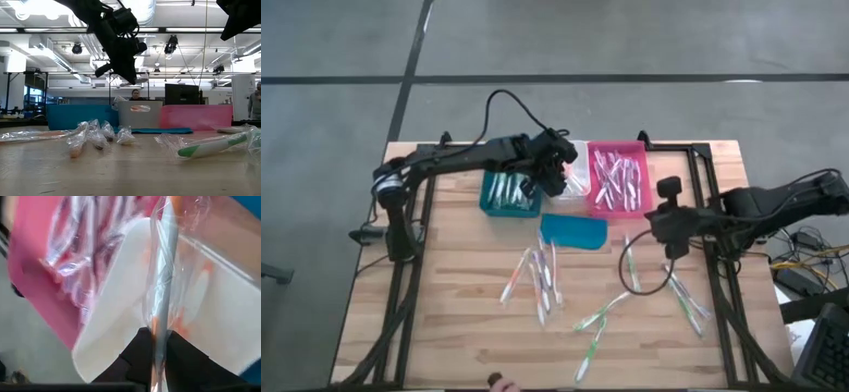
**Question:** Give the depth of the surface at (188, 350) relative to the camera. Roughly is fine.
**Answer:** roughly 3 inches

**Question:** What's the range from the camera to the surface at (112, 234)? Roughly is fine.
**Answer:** roughly 10 inches

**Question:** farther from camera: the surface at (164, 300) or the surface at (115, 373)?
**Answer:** the surface at (164, 300)

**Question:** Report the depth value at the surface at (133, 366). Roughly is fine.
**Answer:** roughly 3 inches

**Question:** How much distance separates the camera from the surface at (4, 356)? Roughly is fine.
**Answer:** roughly 107 inches

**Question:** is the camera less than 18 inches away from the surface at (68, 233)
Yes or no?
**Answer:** yes

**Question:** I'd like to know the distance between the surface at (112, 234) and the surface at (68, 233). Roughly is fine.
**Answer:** roughly 3 inches

